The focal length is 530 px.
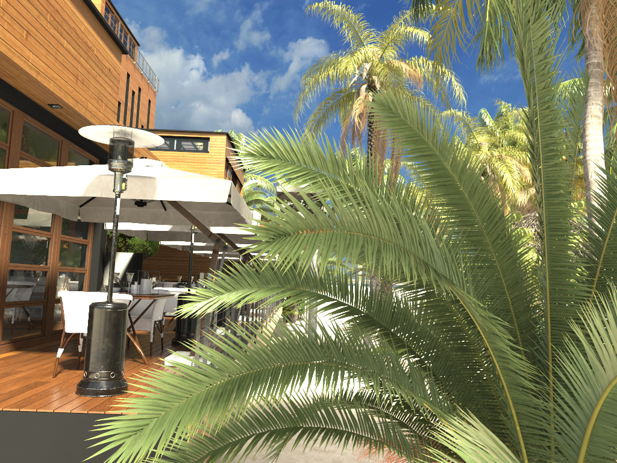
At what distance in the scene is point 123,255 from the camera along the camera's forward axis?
33.8ft

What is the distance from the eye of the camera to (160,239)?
10.7 metres

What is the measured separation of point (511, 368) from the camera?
283 centimetres

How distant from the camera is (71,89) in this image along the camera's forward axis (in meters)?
6.54

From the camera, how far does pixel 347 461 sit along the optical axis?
8646 millimetres

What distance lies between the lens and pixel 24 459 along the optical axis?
368 cm

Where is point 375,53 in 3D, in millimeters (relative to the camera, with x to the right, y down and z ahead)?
(2519, -6271, 20032)

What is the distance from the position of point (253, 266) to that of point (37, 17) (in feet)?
110

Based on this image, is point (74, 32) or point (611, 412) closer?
point (611, 412)

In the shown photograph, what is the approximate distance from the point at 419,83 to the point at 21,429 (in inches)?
630

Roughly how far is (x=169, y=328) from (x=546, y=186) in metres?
8.33

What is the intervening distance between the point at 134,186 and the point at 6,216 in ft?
7.07

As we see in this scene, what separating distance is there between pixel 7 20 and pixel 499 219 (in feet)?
17.8

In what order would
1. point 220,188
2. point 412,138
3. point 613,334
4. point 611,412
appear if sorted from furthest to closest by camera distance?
point 220,188, point 412,138, point 611,412, point 613,334

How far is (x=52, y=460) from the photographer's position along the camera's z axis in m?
3.68

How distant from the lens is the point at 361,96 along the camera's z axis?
19.5m

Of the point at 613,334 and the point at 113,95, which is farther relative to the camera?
the point at 113,95

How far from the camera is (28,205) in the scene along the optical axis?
5991 millimetres

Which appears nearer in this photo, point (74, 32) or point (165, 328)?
point (74, 32)

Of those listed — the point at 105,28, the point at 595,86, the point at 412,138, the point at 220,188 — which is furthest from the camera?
the point at 595,86

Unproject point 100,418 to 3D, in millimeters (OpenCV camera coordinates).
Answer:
(-1451, 1375, 3724)

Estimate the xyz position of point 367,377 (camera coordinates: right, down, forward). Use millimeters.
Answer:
(310, 815, 2787)

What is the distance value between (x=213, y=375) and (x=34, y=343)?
537cm
